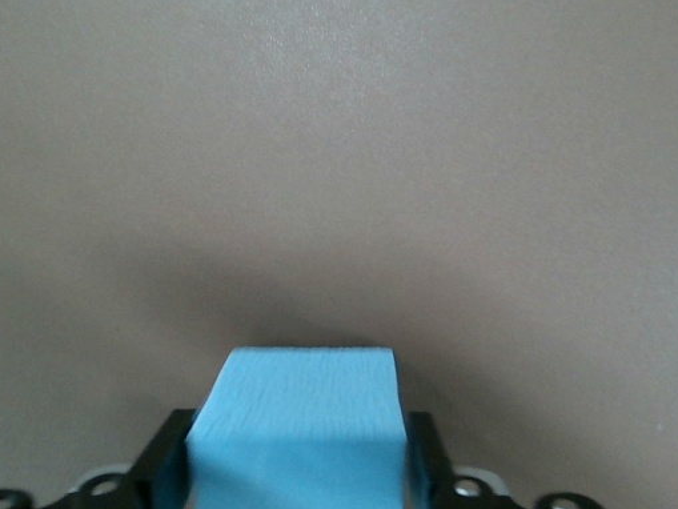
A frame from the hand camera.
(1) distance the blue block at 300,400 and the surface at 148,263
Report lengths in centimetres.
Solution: 8.5
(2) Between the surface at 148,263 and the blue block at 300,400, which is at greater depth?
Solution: surface at 148,263
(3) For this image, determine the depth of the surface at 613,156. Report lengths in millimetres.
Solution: 184
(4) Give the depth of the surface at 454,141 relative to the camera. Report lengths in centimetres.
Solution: 18.5
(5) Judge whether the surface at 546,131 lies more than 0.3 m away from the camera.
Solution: No.
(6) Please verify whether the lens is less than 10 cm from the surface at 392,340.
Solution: No.
